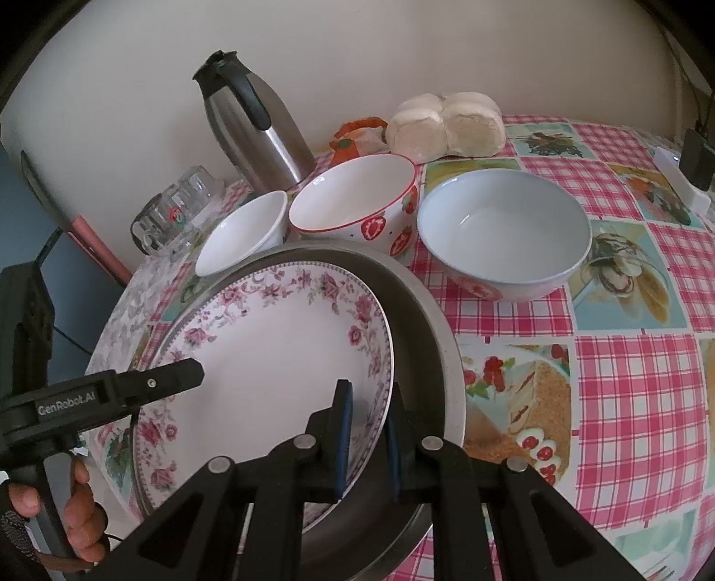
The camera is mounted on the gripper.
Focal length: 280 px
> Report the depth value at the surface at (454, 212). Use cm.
It's roughly 18.9 centimeters from the lens.
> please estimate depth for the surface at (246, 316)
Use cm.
About 19.4 centimeters.
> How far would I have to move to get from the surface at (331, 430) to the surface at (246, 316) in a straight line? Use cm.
roughly 13.7 centimeters
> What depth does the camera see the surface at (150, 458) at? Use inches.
4.5 inches from the camera.
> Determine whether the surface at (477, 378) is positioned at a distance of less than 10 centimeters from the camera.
no
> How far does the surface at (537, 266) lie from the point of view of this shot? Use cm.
Estimated at 14.9 centimeters.
